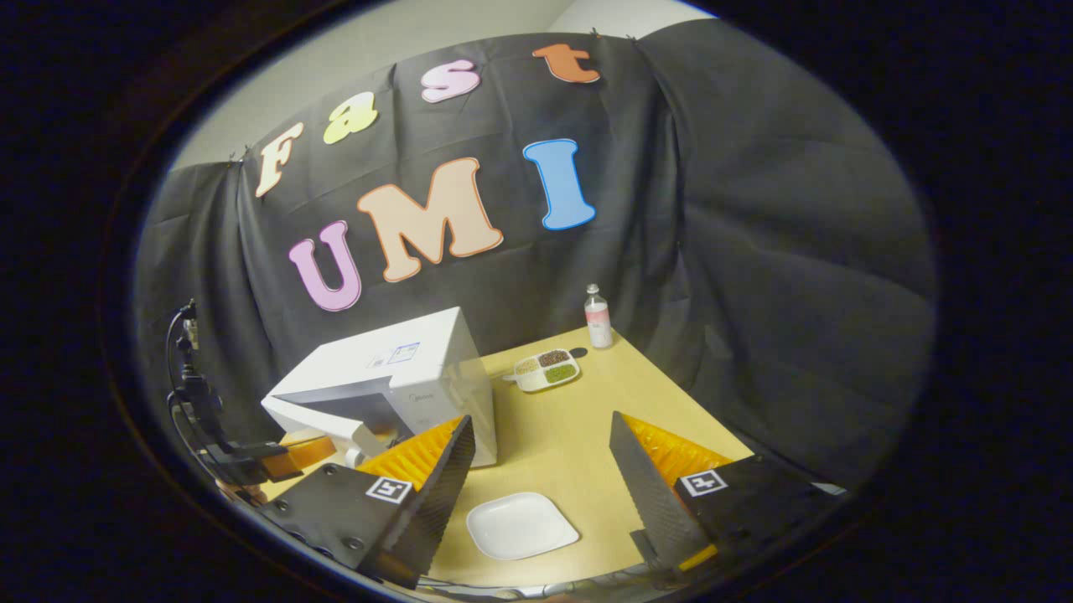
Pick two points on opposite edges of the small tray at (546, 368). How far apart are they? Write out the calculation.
Physical size ≈ 16.2 cm
Edge pixels: (514, 380), (576, 361)
Apparent size = √((576 - 514)² + (380 - 361)²) = 65 px
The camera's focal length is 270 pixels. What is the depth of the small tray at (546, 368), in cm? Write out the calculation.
Distance = focal length × physical size / apparent size = 270 × 16.2 / 65 = 67.3 cm
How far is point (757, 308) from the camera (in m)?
0.56
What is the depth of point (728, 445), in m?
0.29
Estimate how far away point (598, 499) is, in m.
0.29
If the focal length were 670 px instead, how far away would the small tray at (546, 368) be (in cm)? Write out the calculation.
Distance = focal length × physical size / apparent size = 670 × 16.2 / 65 = 167.0 cm
